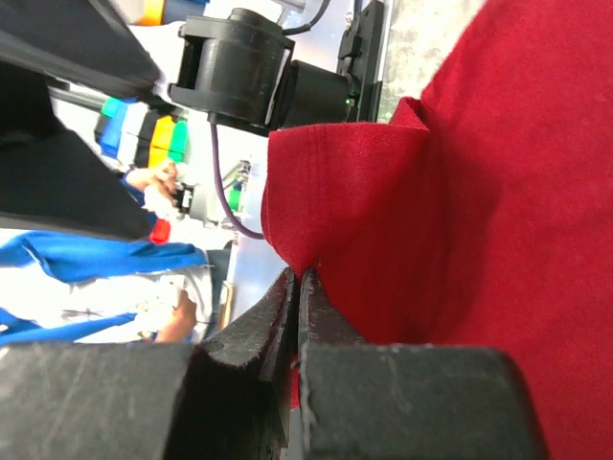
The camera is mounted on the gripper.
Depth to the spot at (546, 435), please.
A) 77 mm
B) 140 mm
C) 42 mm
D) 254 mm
B) 140 mm
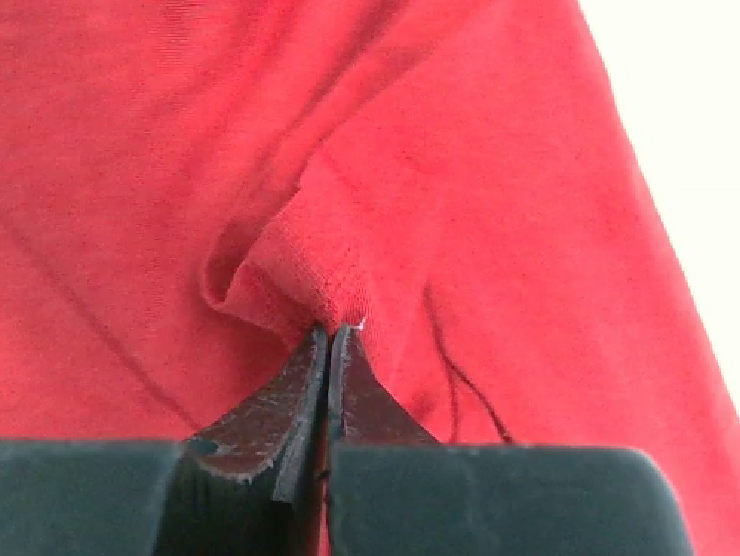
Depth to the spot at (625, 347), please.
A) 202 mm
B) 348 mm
A) 202 mm
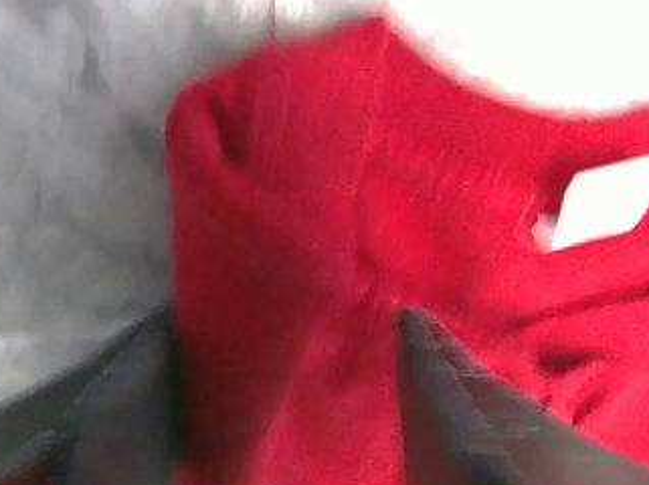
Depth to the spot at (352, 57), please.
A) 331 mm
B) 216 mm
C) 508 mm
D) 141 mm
D) 141 mm
